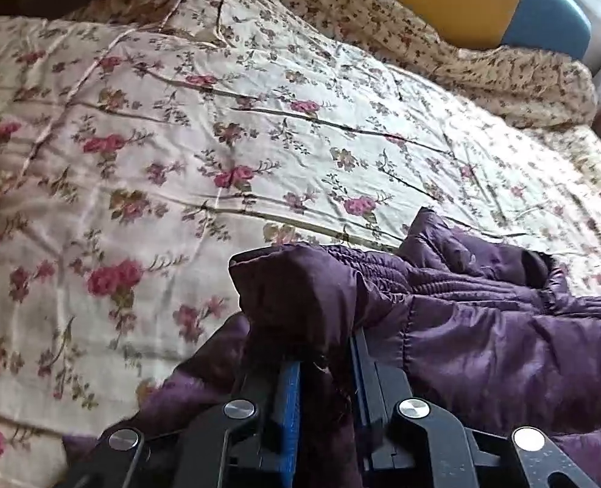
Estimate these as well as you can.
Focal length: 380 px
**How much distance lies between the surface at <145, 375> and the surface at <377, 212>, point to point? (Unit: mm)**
Around 208 mm.

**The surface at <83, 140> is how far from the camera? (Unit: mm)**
It's about 227 mm away.

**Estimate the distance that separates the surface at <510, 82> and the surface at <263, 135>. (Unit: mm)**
977 mm

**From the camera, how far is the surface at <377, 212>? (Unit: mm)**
Maybe 294 mm.

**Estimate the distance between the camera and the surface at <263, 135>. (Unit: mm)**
About 294 mm.

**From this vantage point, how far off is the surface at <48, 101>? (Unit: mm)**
Approximately 237 mm.

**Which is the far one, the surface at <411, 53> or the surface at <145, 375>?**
Probably the surface at <411, 53>.

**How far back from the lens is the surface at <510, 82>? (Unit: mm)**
Depth: 915 mm.

